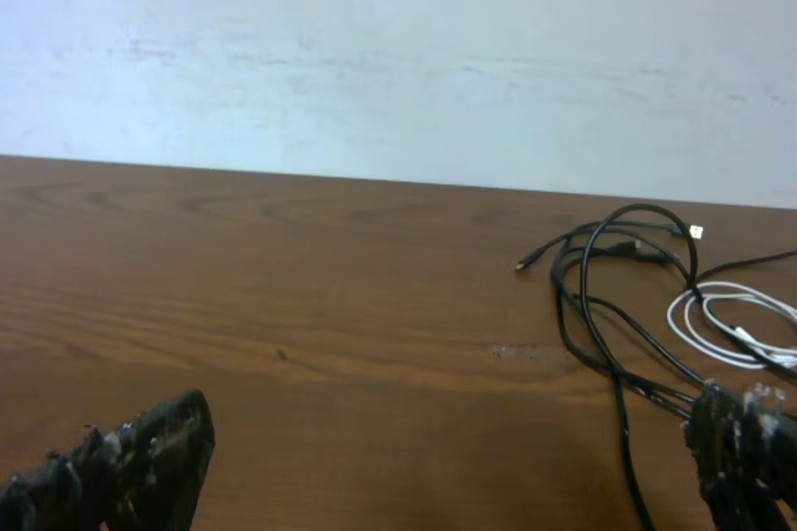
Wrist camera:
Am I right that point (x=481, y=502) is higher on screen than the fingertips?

no

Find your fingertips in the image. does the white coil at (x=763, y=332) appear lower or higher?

higher

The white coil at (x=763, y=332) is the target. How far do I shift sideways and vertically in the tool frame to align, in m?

right 0.258 m / down 0.138 m

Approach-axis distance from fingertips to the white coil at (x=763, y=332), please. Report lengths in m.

0.255 m

